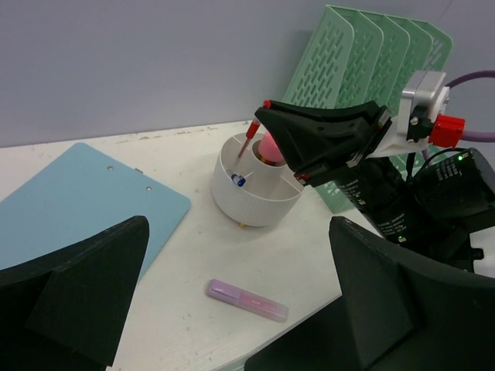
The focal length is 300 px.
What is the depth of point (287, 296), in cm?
44.8
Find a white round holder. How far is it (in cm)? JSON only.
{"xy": [255, 197], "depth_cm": 42.9}
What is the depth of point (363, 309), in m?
0.11
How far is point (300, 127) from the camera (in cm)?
29.8
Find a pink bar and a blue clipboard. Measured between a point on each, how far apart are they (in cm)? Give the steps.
Pink bar: at (247, 300), depth: about 41.7 cm
Blue clipboard: at (77, 205), depth: about 43.4 cm
Offset across the image: about 27.9 cm
Depth offset = 43.4 - 41.7 = 1.7 cm
Total distance = sqrt(offset across the image^2 + depth offset^2) = sqrt(27.9^2 + 1.7^2) = 28.0 cm
